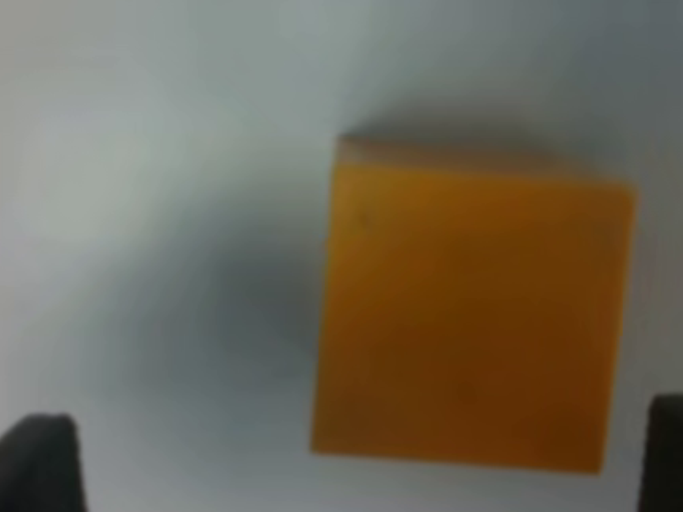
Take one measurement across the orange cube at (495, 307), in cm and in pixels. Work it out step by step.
Physical span ≈ 4.0 cm
Endpoints: (325, 294), (622, 317)
Span in the image = √((622 − 325)² + (317 − 294)²) = 298 px
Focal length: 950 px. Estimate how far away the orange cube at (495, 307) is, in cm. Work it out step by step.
Depth = focal length × physical span / span in the image = 950 × 4.0 / 298 = 12.8 cm
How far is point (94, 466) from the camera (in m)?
0.173
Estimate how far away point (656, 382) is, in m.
0.168
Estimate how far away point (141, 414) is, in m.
0.172
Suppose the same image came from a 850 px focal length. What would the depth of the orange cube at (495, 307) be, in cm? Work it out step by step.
Depth = focal length × physical span / span in the image = 850 × 4.0 / 298 = 11.4 cm
